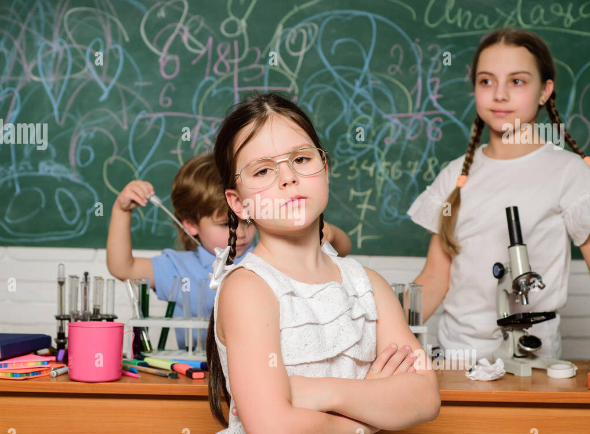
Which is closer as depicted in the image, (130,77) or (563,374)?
(563,374)

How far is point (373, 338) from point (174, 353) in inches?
24.7

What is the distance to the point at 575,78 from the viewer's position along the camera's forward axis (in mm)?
2933

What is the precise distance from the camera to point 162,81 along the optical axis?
2861 millimetres

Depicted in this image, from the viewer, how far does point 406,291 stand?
1.56 meters

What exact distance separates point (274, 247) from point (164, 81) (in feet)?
6.43

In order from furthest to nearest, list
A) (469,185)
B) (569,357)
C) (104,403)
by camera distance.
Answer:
1. (569,357)
2. (469,185)
3. (104,403)

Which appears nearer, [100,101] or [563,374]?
[563,374]

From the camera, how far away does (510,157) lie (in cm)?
197

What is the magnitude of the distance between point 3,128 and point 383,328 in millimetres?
2278

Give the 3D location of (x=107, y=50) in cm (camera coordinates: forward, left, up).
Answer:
(285, 81, 72)

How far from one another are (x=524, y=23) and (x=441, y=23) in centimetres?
36

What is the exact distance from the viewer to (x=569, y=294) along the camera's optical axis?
286 centimetres

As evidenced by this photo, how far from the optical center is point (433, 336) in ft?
9.47

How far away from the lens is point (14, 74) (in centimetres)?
283

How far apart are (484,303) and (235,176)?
1103mm

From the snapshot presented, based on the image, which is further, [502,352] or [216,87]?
[216,87]

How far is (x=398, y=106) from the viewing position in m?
2.89

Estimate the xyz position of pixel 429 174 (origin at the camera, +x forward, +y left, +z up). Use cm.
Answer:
(288, -58, 18)

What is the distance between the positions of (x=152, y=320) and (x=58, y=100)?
1630mm

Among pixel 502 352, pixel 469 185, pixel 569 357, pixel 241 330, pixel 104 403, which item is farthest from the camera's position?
pixel 569 357

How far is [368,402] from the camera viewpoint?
0.98 meters

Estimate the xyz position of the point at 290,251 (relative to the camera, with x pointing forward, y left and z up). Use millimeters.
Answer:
(1092, 8, -57)
